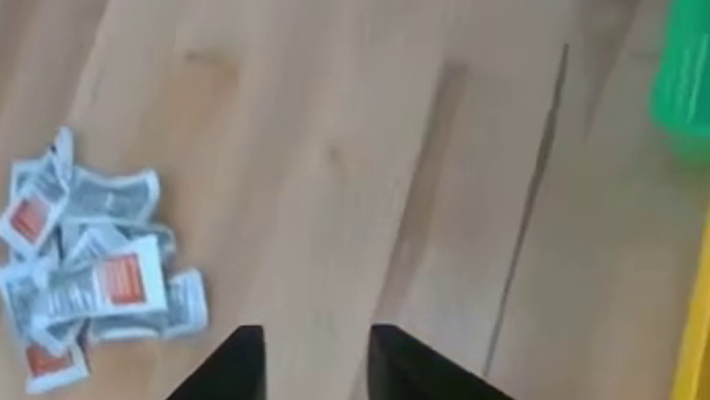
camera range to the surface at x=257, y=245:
28.2cm.
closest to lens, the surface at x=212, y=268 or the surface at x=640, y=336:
The surface at x=640, y=336.
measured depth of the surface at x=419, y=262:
26.3cm.
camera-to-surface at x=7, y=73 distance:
34.4cm.
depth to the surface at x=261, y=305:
27.4cm.
